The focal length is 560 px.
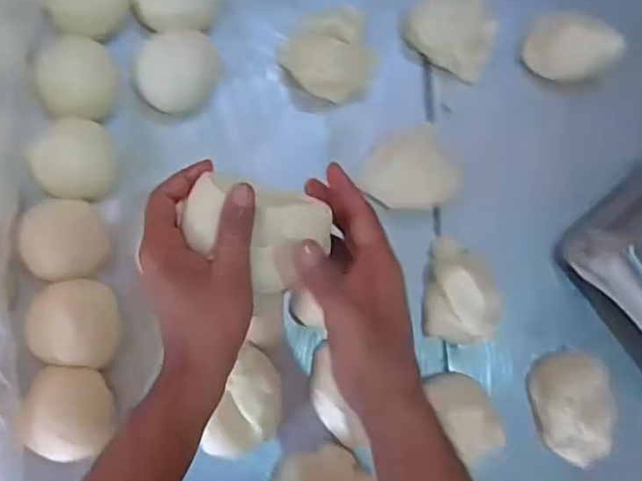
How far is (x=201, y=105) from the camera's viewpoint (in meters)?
0.604

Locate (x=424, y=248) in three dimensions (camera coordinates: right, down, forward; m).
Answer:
(0.115, 0.010, 0.649)

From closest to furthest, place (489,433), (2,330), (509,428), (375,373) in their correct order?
(375,373) → (2,330) → (489,433) → (509,428)

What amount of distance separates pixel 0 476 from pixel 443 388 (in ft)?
1.488

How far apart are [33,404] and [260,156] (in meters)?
0.354

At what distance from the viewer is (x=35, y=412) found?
0.514m

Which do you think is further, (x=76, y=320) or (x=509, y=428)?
(x=509, y=428)

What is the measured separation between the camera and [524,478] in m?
0.641

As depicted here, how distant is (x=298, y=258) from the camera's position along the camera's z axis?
0.323 m

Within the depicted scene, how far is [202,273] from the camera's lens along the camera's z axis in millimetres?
338

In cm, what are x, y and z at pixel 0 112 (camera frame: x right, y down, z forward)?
(-32.2, -12.8, 53.1)

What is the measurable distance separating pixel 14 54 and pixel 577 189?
639mm

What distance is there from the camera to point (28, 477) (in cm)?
50.2

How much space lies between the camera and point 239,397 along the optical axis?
1.820ft

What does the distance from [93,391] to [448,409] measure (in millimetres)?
371

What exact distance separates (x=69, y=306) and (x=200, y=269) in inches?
10.00

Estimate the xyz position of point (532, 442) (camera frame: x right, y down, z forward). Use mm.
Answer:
(233, 228, 641)

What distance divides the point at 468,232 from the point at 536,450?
257 millimetres

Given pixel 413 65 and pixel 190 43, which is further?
pixel 413 65

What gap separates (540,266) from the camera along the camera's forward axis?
2.231ft

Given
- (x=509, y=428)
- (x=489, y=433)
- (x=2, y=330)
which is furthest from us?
(x=509, y=428)

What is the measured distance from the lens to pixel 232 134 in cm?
61.8
